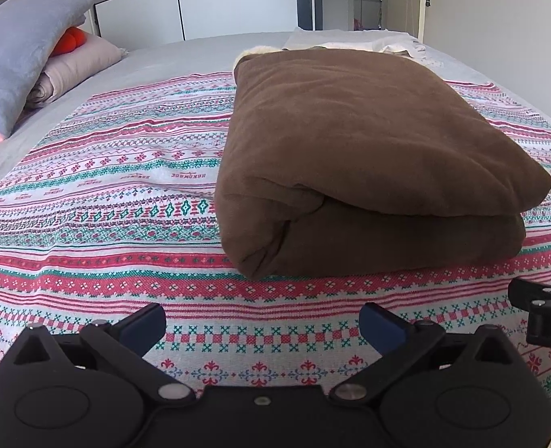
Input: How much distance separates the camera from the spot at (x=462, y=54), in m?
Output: Roughly 1.423 meters from the viewpoint.
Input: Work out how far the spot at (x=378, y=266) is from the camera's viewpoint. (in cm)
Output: Depth: 20.4 centimeters.
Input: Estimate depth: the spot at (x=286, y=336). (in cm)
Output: Approximately 17.8 centimeters.
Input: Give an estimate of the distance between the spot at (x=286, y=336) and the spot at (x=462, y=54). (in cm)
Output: Straight line: 208.1 centimeters.
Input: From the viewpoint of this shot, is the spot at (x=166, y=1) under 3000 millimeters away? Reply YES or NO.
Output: YES
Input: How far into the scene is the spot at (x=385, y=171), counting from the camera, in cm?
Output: I'd estimate 16.3 centimeters.
